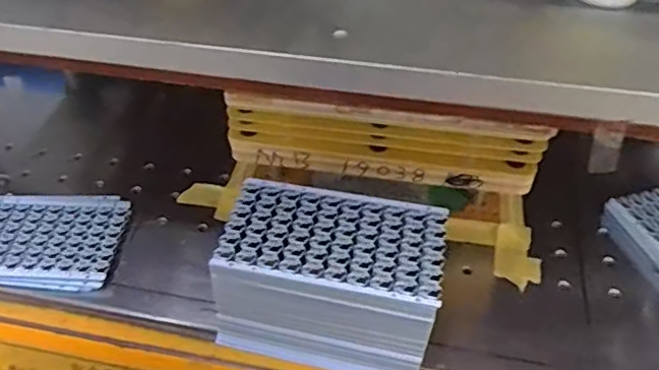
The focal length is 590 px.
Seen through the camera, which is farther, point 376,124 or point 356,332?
point 376,124

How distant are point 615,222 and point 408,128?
164mm

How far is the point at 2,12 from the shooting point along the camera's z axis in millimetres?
293

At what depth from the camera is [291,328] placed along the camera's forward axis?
32.2 cm

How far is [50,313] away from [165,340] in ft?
0.247

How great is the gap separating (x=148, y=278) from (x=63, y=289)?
53 mm

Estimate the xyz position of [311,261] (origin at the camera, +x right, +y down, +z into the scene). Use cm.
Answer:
(-0.9, 3.9, 29.6)

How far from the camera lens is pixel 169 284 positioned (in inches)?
14.55

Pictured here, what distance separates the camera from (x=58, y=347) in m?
0.344

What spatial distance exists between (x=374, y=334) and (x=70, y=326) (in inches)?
7.26

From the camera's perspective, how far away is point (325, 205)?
0.324m

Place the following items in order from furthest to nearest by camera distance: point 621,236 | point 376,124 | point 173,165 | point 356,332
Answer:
point 173,165, point 621,236, point 376,124, point 356,332

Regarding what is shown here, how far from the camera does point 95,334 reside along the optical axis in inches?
13.55

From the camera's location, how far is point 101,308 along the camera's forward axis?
0.357 metres

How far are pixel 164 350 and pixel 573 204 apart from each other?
291 mm

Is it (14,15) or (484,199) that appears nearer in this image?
(14,15)

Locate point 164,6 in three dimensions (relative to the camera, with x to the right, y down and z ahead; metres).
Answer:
(-0.093, -0.101, 0.328)

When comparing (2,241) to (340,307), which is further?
(2,241)

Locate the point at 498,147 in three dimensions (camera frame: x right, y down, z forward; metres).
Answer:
(0.103, -0.022, 0.363)

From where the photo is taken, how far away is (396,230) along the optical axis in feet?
1.029

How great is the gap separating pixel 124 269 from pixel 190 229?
52 millimetres

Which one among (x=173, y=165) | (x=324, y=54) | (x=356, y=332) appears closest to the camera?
(x=324, y=54)

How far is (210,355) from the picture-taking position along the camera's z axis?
338mm
